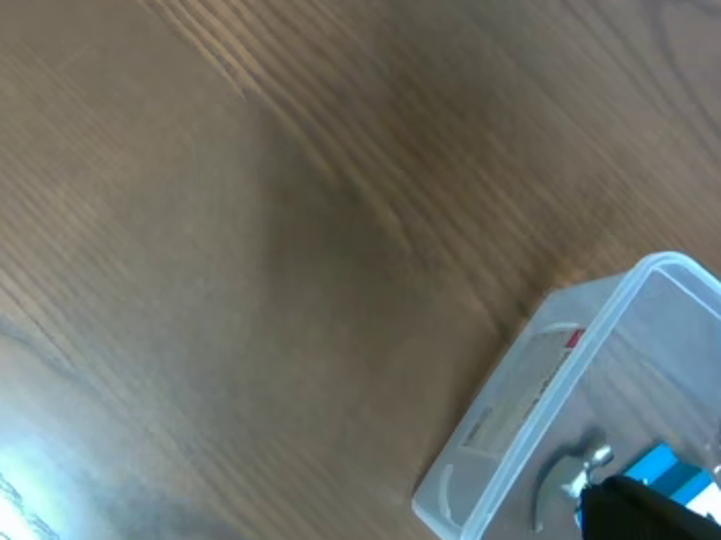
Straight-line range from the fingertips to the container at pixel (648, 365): 40.1 centimetres.
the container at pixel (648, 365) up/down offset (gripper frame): Down by 16.0 centimetres.
